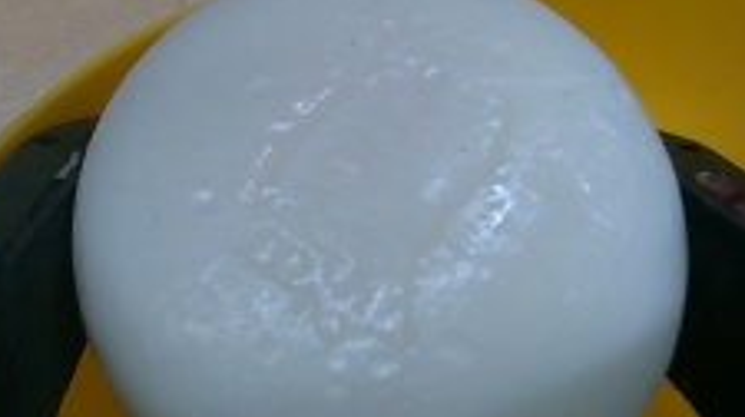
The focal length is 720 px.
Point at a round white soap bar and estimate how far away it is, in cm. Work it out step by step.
Position in the image: (379, 223)
Edges: (77, 239), (683, 239)
Size in the image = 683 - 77 = 606 px
Actual size ≈ 6.1 cm
Depth = focal length × actual size / size in the image = 720 × 6.1 / 606 = 7.2 cm
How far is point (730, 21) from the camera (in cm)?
10.1
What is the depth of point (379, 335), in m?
0.06
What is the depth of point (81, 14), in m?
0.15
